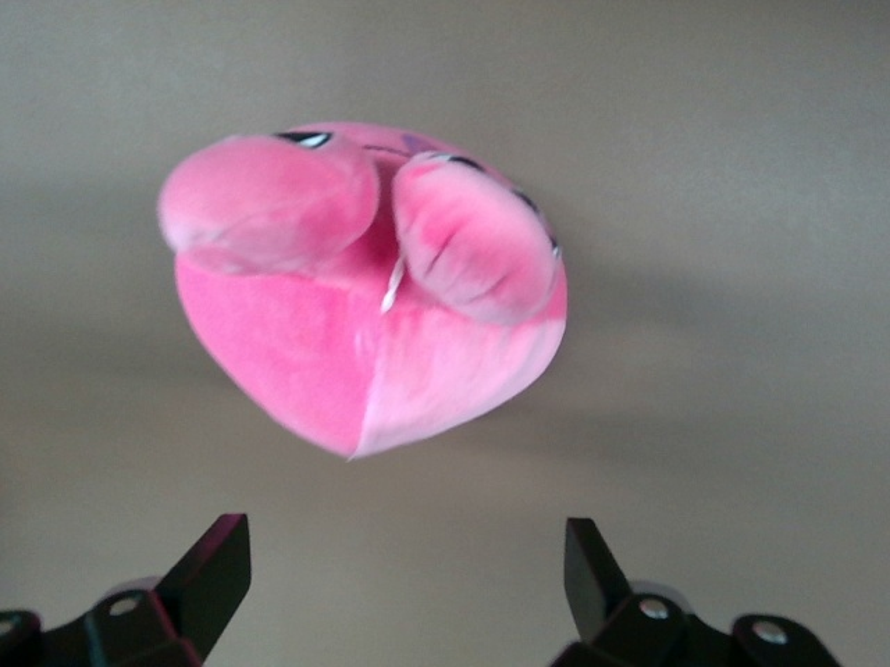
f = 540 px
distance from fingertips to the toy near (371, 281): 8.0 cm
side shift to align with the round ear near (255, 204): left by 3.5 cm
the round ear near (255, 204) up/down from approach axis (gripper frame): up by 9.4 cm
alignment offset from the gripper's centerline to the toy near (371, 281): left by 1.4 cm and up by 7.6 cm
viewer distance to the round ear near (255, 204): 12.5 cm
